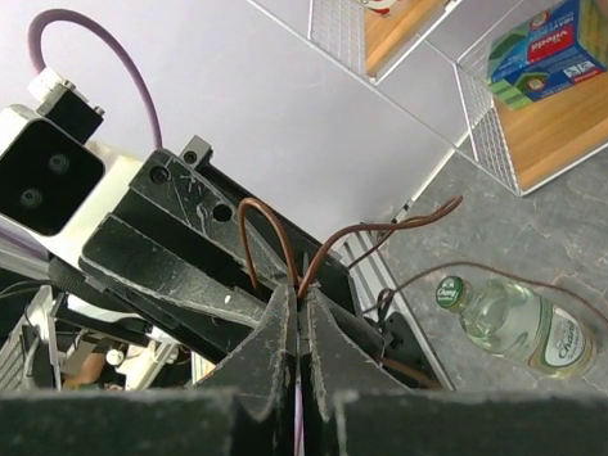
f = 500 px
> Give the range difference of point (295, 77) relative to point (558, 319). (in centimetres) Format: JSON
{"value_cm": 28.8}
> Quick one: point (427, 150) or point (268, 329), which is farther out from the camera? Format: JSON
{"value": "point (427, 150)"}
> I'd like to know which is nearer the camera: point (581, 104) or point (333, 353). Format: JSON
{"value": "point (333, 353)"}
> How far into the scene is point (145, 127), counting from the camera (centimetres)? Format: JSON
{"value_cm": 70.5}
